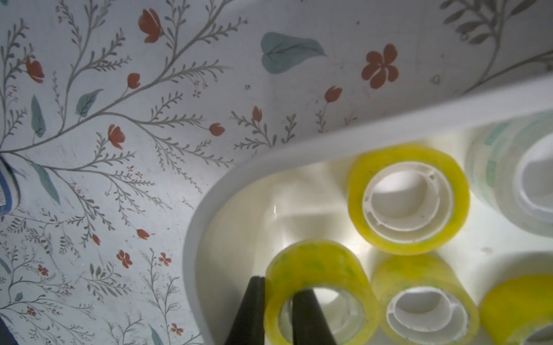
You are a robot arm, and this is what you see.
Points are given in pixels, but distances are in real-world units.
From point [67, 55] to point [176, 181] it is eleven centimetres.
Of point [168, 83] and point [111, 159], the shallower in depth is point [168, 83].
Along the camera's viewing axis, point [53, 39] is thirteen centimetres out.
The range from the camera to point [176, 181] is fourteen centimetres.
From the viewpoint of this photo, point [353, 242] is twelve centimetres away.
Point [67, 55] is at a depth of thirteen centimetres.
